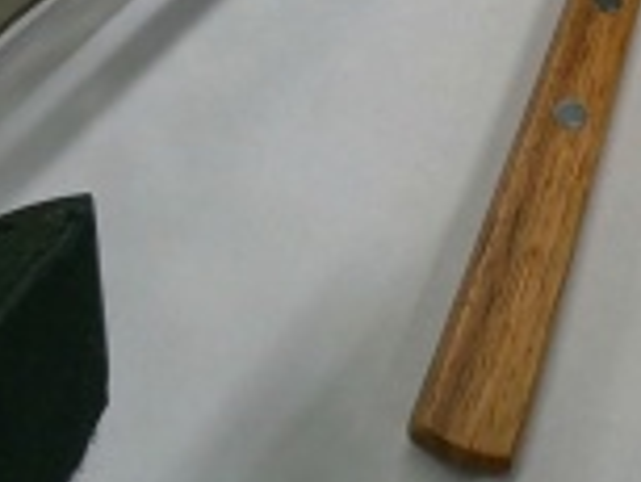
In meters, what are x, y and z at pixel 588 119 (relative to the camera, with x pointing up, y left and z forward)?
(0.021, -0.046, 0.153)

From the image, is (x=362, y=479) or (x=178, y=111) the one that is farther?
(x=178, y=111)

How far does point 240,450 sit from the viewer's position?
0.461 ft

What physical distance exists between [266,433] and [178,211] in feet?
0.133

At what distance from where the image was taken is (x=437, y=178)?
15.9 cm

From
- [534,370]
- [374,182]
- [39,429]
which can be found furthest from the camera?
[374,182]

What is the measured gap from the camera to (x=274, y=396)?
144 mm

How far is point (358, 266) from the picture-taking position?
0.501 ft

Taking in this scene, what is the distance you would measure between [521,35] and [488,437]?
8.0 centimetres

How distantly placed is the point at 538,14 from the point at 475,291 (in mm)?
65

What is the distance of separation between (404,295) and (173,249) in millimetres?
39

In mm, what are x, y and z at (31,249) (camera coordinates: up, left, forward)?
(-1, 26, 85)

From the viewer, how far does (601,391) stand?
145mm

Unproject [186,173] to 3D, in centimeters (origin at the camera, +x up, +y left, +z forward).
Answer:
(1.2, 2.3, 15.9)

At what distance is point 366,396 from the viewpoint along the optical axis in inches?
5.67

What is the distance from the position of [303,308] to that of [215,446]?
0.026 meters

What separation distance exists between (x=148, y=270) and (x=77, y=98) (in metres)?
0.036

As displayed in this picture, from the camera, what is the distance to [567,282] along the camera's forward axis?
0.152m

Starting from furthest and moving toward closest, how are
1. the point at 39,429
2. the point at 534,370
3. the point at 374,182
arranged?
the point at 374,182 → the point at 534,370 → the point at 39,429

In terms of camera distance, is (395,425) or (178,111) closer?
(395,425)

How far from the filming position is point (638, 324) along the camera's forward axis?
0.491ft

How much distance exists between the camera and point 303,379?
14.5 centimetres
